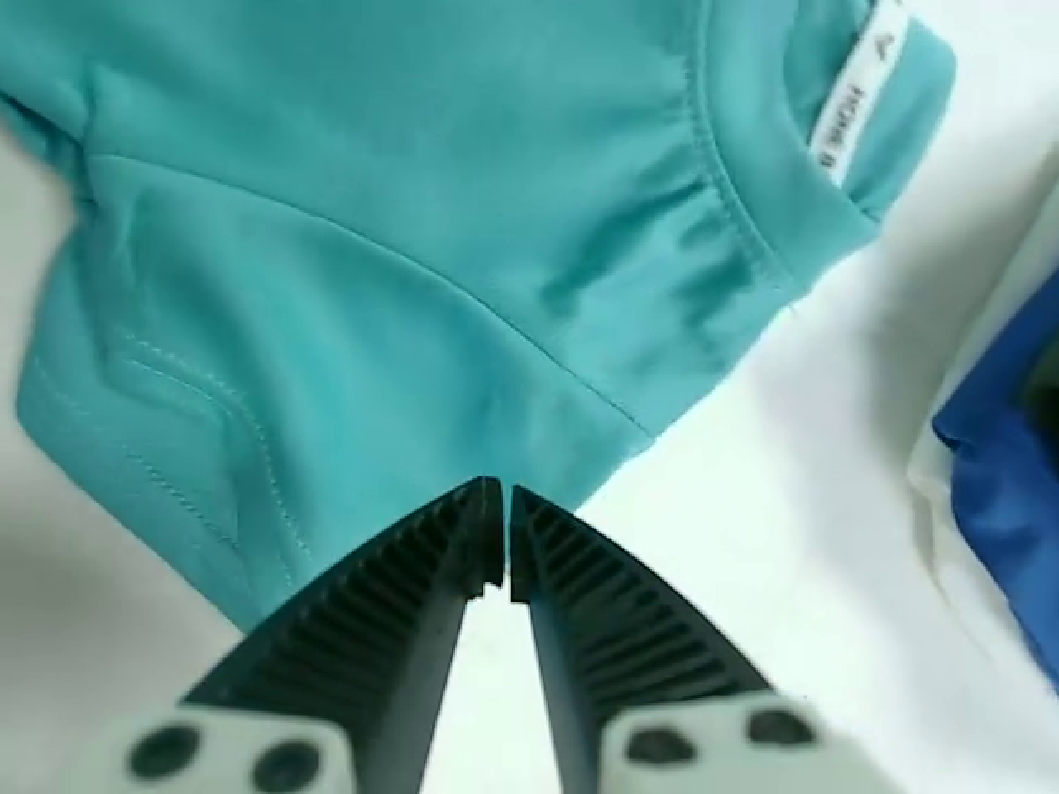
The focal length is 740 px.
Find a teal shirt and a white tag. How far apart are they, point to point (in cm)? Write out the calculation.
Teal shirt: at (399, 248), depth ≈ 17.1 cm
White tag: at (869, 66), depth ≈ 17.6 cm
Difference across the image ≈ 11.8 cm
Depth difference = 17.6 - 17.1 = 0.5 cm
Distance = √(difference across the image² + depth difference²) = √(11.8² + 0.5²) = 11.8 cm
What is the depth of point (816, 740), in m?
0.07
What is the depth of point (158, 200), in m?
0.16
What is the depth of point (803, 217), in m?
0.17
